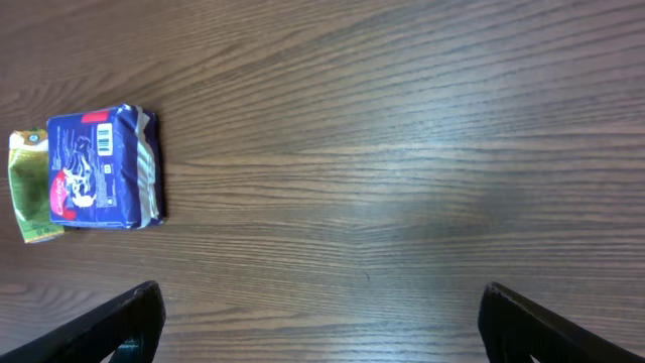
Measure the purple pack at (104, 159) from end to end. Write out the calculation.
True size ≈ 12.5 cm
Edge pixels: (103, 110), (106, 226)
Apparent size = √((106 - 103)² + (226 - 110)²) = 116 px
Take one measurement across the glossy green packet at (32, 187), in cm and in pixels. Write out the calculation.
True size ≈ 13.1 cm
Edge pixels: (23, 131), (42, 240)
Apparent size = √((42 - 23)² + (240 - 131)²) = 111 px
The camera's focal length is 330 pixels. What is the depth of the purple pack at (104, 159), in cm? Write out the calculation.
Depth = focal length × true size / apparent size = 330 × 12.5 / 116 = 35.6 cm
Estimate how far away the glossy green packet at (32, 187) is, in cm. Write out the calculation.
Depth = focal length × true size / apparent size = 330 × 13.1 / 111 = 38.9 cm
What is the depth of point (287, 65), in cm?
32.8
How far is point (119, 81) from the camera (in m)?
0.406
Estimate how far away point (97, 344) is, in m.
0.068
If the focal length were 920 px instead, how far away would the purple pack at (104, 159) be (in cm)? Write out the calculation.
Depth = focal length × true size / apparent size = 920 × 12.5 / 116 = 99.1 cm
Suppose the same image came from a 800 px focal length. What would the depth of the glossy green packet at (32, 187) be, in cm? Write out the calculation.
Depth = focal length × true size / apparent size = 800 × 13.1 / 111 = 94.4 cm
